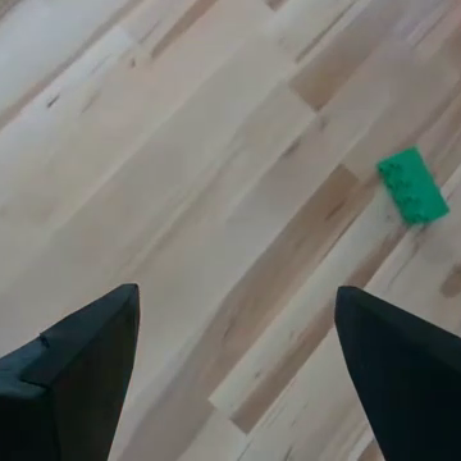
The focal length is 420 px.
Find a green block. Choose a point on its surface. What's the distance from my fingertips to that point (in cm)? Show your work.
Where the fingertips would meet: pixel (246, 307), depth: about 11.0 cm
Green block: pixel (419, 200), depth: about 34.9 cm
Ahead = object depth - fingertip depth = 34.9 - 11.0 = 23.9 cm
Right of the fingertips: about 16.9 cm
Down from the fingertips: about -4.8 cm
Distance = sqrt(ahead^2 + right^2 + down^2) = sqrt(23.9^2 + 16.9^2 + (-4.8)^2) = 29.7 cm
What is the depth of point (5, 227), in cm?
32.1
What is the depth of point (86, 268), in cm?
32.8
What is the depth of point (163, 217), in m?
0.34
